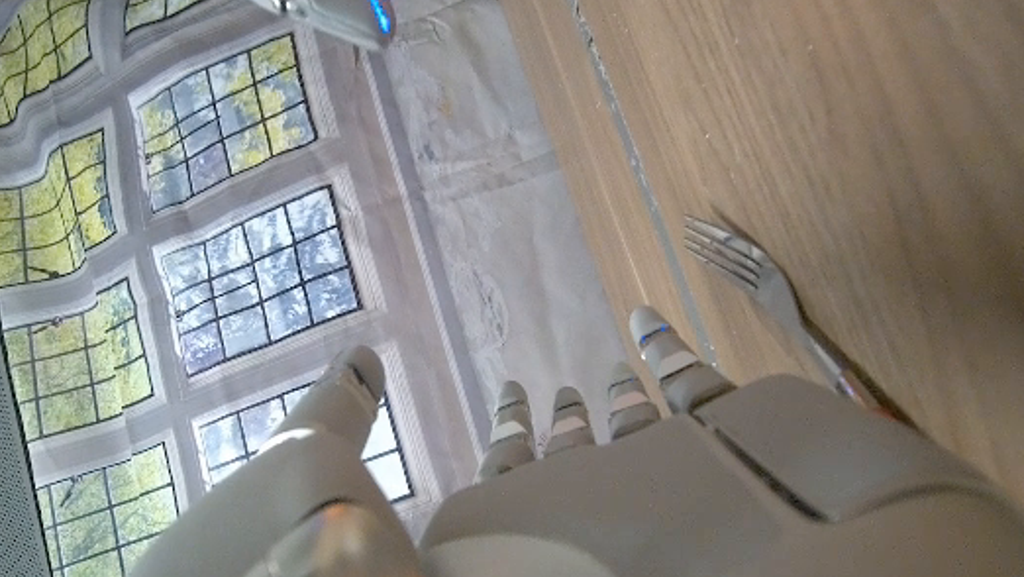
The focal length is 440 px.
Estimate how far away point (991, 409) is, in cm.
10.8
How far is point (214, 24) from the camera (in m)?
0.65
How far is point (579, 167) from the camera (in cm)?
45.6
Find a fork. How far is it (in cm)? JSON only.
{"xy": [718, 244], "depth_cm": 20.9}
